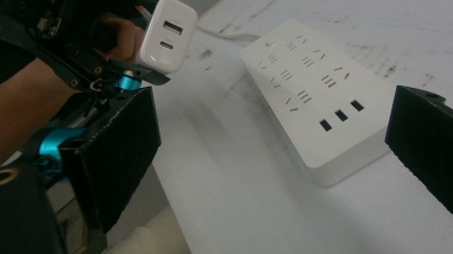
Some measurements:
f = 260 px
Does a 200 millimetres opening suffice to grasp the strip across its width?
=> yep
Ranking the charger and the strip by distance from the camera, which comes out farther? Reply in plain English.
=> The more distant is the strip.
